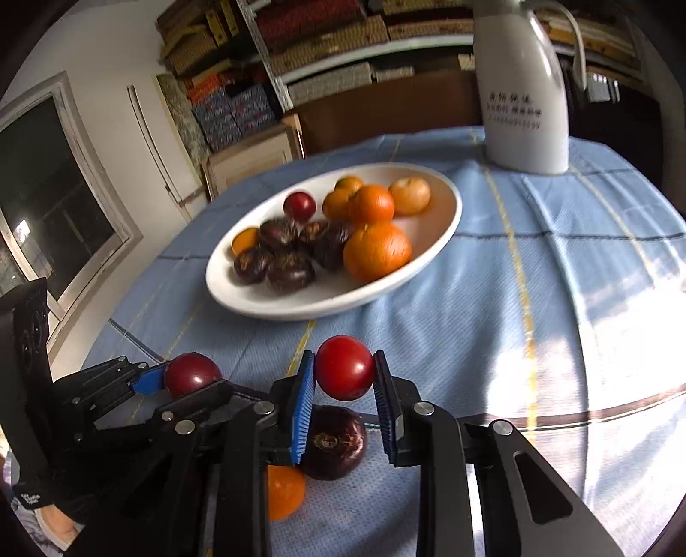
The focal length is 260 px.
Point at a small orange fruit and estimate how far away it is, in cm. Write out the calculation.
Location: (380, 248)
Edge pixels: (344, 267), (405, 234)
Size in the image = sqrt((405 - 344)^2 + (267 - 234)^2) = 69 px
Real size: about 4.6 cm
Depth = focal length * real size / size in the image = 260 * 4.6 / 69 = 17.3 cm
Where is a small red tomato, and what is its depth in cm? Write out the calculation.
Location: (344, 364)
Edge pixels: (344, 335), (344, 400)
Size in the image = 400 - 335 = 65 px
Real size: about 3.0 cm
Depth = focal length * real size / size in the image = 260 * 3.0 / 65 = 12.0 cm
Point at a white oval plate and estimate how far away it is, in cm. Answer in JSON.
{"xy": [444, 205], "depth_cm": 21.7}
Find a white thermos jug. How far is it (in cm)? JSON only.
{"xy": [539, 126], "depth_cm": 21.5}
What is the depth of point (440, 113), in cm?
84.3
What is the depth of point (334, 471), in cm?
10.3
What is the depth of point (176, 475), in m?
0.042
